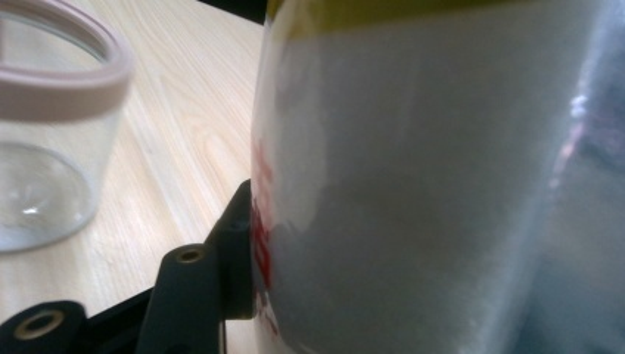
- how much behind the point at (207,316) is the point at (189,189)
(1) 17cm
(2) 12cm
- 1
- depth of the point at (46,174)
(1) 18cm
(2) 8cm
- 1
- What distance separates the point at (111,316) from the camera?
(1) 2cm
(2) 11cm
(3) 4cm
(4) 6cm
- 4
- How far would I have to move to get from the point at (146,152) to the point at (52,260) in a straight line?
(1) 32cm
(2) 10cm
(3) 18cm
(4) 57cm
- 2
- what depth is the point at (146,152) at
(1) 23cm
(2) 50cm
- 1
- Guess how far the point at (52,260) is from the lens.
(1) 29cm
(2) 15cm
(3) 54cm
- 2
